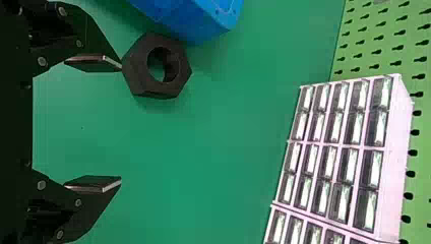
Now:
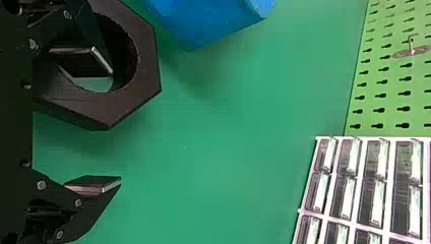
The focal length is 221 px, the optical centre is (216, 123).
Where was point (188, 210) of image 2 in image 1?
[207, 142]
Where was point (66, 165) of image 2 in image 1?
[143, 121]
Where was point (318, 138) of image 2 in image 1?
[301, 87]
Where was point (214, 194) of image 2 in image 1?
[222, 132]
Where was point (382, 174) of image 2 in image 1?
[342, 107]
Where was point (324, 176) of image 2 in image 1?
[303, 114]
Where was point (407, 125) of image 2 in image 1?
[377, 66]
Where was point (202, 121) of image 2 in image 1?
[208, 88]
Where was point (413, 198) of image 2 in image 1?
[358, 120]
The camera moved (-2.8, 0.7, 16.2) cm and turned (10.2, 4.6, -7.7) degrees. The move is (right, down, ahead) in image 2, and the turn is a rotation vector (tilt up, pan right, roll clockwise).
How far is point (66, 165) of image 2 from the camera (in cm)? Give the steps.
In image 1: (143, 121)
Lens distortion: small
With the camera's turn undone = (143, 121) rotated by (-10.2, -4.6, 7.7) degrees = (120, 150)
Disparity in x = 120 − 66 = 54 px
Pixels from centre = 120 − 216 = -96 px
Depth = (focal length × move right − pixels from centre × move ahead) ÷ disparity = (221 × (-2.8) − (-96) × 16.2) ÷ 54 = (-618.8 − (-1555.2)) ÷ 54 = 936.4 ÷ 54 = 17.3 cm
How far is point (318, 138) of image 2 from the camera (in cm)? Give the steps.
In image 1: (301, 87)
Lens distortion: small
With the camera's turn undone = (301, 87) rotated by (-10.2, -4.6, 7.7) degrees = (282, 137)
Disparity in x = 282 − 318 = -36 px
Pixels from centre = 282 − 216 = 66 px
Depth = (focal length × move right − pixels from centre × move ahead) ÷ disparity = (221 × (-2.8) − 66 × 16.2) ÷ (-36) = (-618.8 − 1069.2) ÷ (-36) = -1688 ÷ (-36) = 46.9 cm
